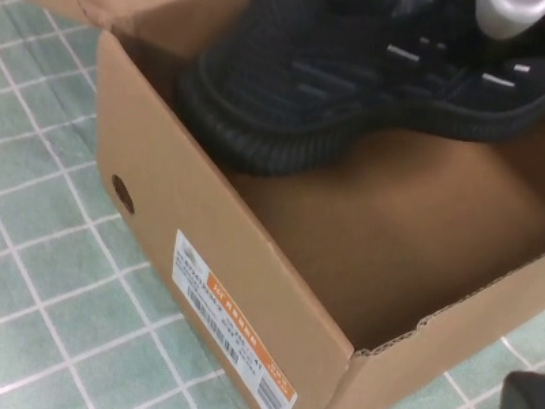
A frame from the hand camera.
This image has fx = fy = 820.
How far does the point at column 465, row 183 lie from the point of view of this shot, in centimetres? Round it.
The depth is 56 centimetres.
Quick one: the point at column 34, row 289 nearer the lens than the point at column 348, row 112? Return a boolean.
false
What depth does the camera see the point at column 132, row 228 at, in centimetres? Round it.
I'd estimate 48 centimetres.
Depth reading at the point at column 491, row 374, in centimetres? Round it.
The depth is 47 centimetres.
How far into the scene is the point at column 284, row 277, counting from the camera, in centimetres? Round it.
It's about 34 centimetres away.
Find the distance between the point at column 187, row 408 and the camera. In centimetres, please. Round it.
43 centimetres or so.
